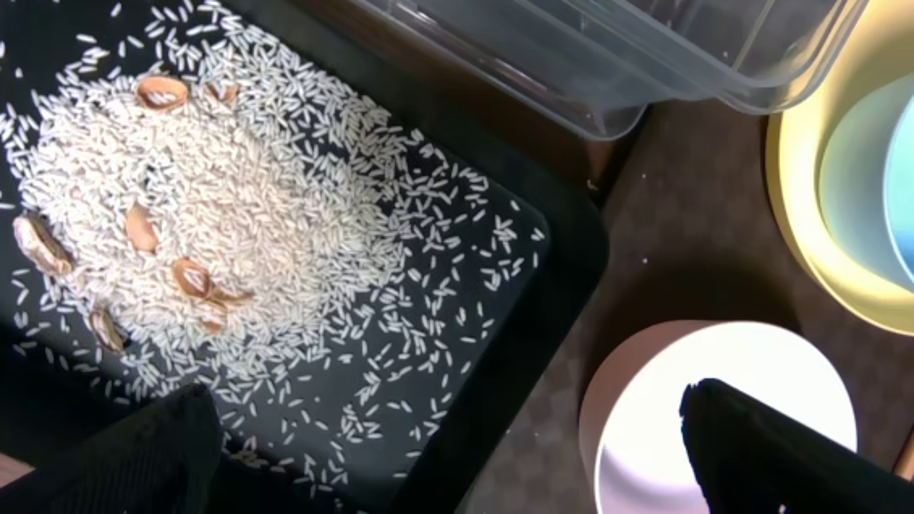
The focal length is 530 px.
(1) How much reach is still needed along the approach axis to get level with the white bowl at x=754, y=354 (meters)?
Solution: 0.116
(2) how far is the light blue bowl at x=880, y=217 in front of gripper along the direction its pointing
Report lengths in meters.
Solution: 0.129
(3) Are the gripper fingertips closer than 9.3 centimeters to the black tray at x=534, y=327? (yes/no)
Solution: no
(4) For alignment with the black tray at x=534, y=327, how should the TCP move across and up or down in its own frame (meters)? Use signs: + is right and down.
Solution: 0.039, 0.072
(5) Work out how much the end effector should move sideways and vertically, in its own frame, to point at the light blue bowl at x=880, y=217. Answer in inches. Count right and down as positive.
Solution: 7.2, 0.9
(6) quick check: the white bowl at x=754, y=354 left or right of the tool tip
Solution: right
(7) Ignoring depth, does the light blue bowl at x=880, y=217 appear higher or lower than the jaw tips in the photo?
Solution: higher
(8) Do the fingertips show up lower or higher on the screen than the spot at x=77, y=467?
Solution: higher
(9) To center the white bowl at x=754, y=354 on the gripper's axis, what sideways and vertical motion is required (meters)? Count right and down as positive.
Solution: 0.140, 0.084
